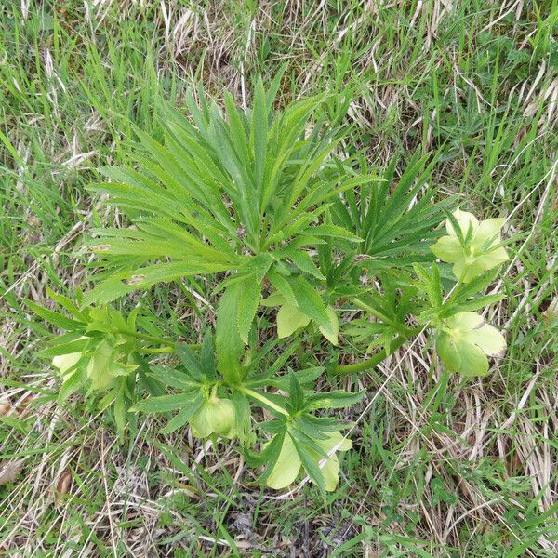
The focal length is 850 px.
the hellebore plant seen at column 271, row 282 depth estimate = 0.55 metres
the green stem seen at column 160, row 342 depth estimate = 0.58 metres
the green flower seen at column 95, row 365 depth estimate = 0.53 metres
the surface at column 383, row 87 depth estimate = 0.75 metres
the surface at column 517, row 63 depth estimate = 0.71 metres
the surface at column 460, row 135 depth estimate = 0.71 metres
